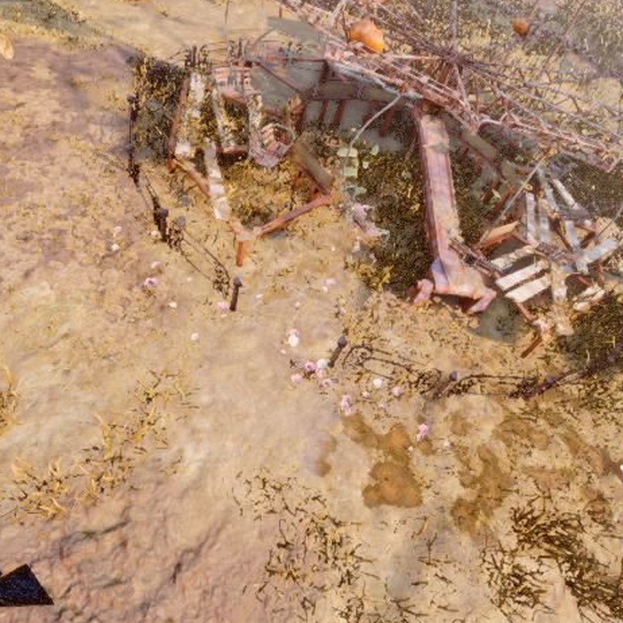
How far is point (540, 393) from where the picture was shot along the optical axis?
27.1 ft

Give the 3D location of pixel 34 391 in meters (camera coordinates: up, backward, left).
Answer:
(-1.09, -6.20, 3.76)

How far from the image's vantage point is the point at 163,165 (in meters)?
9.72

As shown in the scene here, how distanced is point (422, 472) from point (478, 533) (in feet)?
3.58

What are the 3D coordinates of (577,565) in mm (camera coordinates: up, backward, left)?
(-3712, -6117, -3907)

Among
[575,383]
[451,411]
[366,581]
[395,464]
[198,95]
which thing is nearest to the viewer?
[366,581]

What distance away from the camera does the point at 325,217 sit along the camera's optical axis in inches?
401

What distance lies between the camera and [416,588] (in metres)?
5.59

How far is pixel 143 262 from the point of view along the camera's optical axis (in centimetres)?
772

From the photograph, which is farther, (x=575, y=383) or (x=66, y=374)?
(x=575, y=383)

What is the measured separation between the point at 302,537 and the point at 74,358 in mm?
4088

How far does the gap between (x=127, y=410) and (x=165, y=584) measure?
7.23ft

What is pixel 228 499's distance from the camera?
18.9ft

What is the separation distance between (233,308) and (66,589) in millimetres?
4334

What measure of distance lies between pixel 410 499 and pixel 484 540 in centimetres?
121

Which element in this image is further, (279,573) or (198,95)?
(198,95)

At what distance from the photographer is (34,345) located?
6.43 meters

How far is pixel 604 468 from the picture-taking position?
747 centimetres

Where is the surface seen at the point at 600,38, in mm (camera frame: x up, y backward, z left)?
(19574, -29229, -20756)

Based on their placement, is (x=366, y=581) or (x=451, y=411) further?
(x=451, y=411)

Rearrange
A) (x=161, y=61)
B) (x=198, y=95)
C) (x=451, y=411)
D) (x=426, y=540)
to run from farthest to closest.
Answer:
(x=161, y=61), (x=198, y=95), (x=451, y=411), (x=426, y=540)

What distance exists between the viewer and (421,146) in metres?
10.5

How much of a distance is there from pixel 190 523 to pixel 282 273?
445 centimetres
